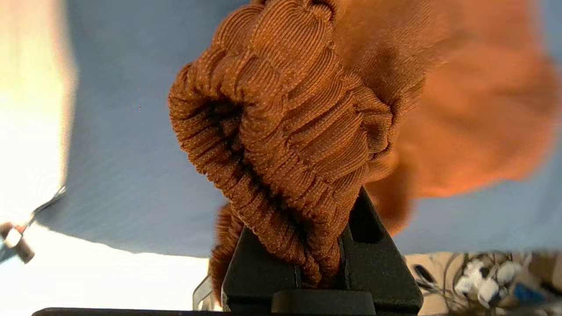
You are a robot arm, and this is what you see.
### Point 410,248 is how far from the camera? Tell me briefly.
From the lens, point 410,248 is about 369 millimeters away.

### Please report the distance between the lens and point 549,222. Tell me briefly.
The z-distance from the camera to point 549,222 is 424 millimeters.

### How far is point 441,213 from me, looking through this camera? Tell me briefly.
Along the camera's viewing axis, point 441,213 is 363 millimeters out.

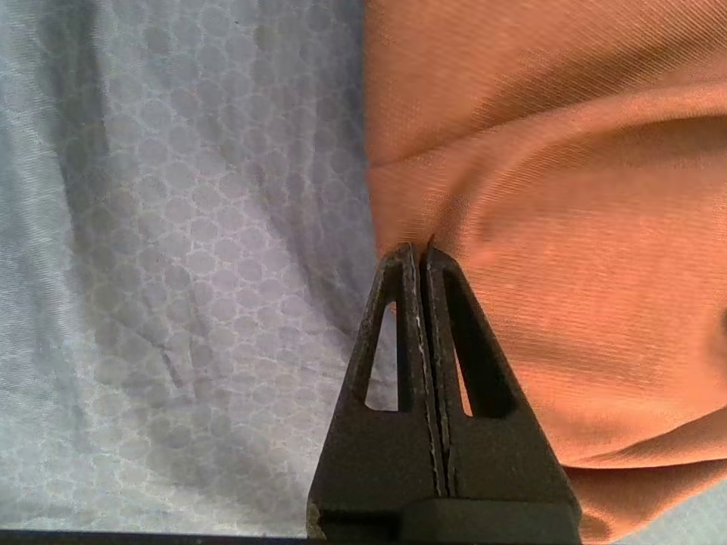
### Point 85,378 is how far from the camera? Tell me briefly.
From the lens, point 85,378 is about 137 millimeters away.

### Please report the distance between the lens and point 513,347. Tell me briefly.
The z-distance from the camera to point 513,347 is 146 millimeters.

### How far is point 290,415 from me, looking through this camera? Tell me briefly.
Along the camera's viewing axis, point 290,415 is 164 millimeters out.

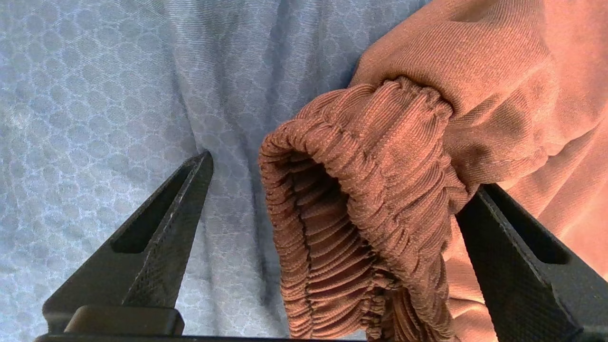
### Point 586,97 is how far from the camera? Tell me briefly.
From the lens, point 586,97 is about 172 millimeters away.

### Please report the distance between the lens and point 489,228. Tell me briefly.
The z-distance from the camera to point 489,228 is 93 millimeters.

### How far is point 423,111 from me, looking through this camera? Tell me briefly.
Along the camera's viewing axis, point 423,111 is 91 millimeters out.

